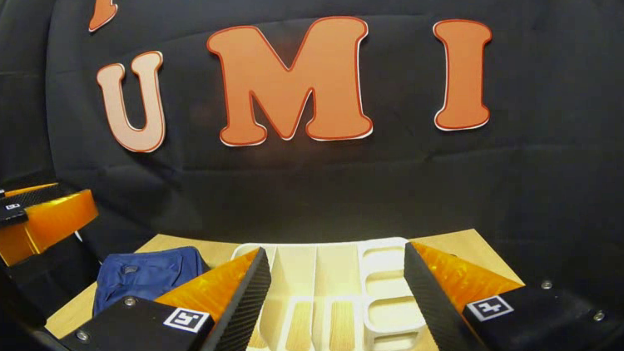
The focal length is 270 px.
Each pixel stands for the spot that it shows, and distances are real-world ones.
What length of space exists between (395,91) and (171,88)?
1.799ft

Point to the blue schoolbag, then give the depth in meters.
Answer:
[149,272], 0.533 meters

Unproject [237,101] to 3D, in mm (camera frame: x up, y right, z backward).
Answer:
(187, -173, -575)

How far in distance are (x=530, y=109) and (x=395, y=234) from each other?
23.99 inches

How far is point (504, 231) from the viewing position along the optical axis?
762mm

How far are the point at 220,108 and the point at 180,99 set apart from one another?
0.113m

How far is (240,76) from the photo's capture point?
1.794ft

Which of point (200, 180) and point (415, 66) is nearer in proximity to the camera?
point (415, 66)

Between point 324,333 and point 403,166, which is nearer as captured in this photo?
point 324,333

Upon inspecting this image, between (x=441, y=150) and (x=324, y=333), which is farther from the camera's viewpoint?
(x=441, y=150)

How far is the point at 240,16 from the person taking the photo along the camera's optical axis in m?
0.492

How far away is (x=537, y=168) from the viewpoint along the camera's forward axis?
0.669 metres

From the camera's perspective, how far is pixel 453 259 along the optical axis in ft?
0.401

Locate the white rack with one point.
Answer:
(334, 308)

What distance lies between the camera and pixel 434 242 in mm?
732

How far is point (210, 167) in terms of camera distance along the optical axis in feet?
2.168

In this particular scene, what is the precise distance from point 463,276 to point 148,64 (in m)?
0.746

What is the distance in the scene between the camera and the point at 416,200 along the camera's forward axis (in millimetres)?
697

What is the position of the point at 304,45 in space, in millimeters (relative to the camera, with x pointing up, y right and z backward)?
(322, -18, -522)
